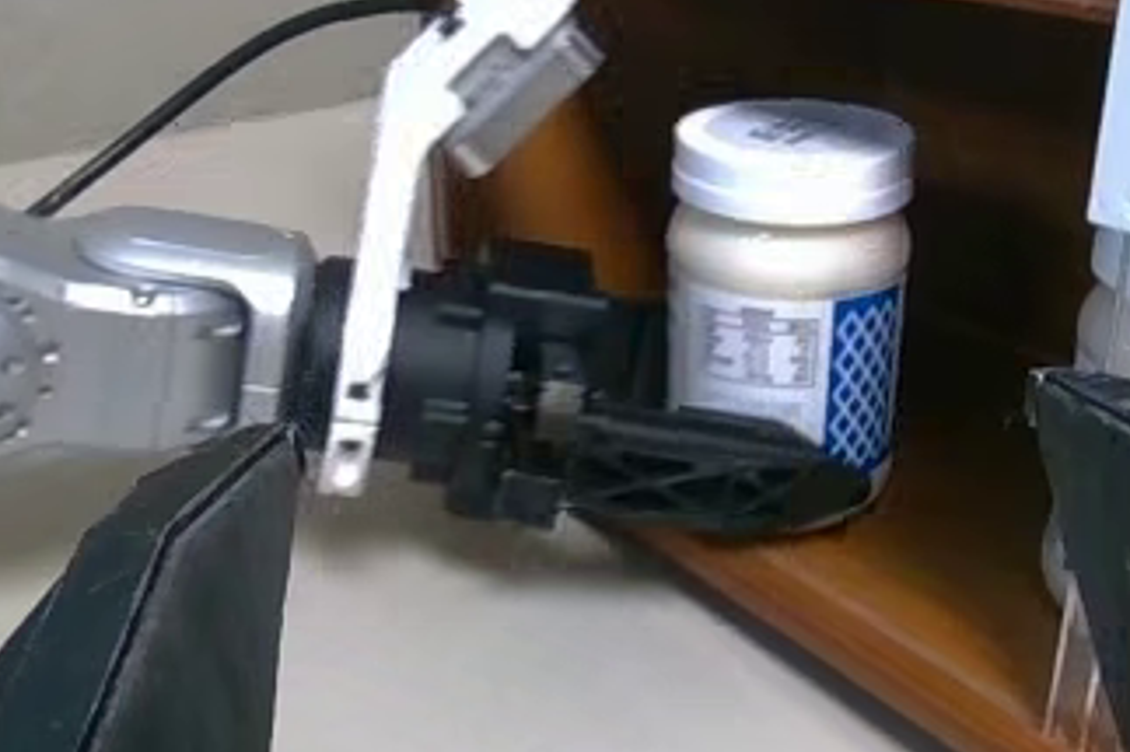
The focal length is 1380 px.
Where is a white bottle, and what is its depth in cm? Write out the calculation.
Location: (785, 243)
Edges: (779, 419), (797, 101)
Span in the image = √((797 − 779)² + (419 − 101)²) = 319 px
Physical span ≈ 7.5 cm
Distance from the camera = focal length × physical span / span in the image = 1380 × 7.5 / 319 = 32.4 cm
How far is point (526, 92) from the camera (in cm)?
30.9
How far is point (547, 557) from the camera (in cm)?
35.8
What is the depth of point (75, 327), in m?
0.278
